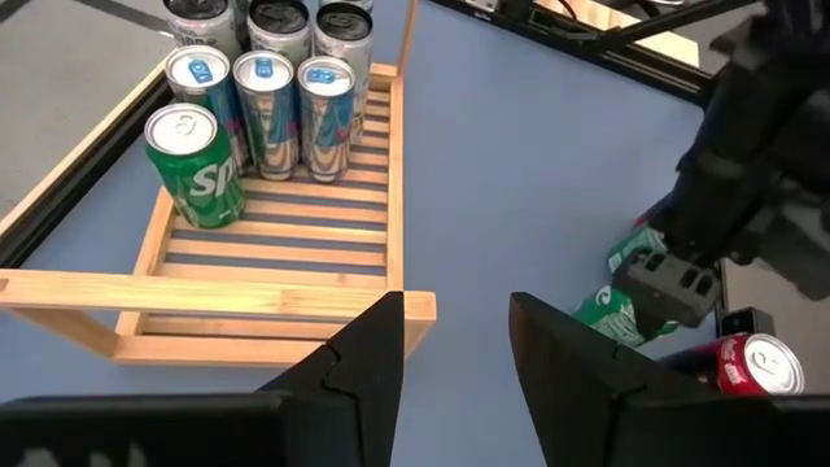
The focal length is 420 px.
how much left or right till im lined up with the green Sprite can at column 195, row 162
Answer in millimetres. Left: 194 millimetres.
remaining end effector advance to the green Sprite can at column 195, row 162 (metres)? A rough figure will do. 0.24 metres.
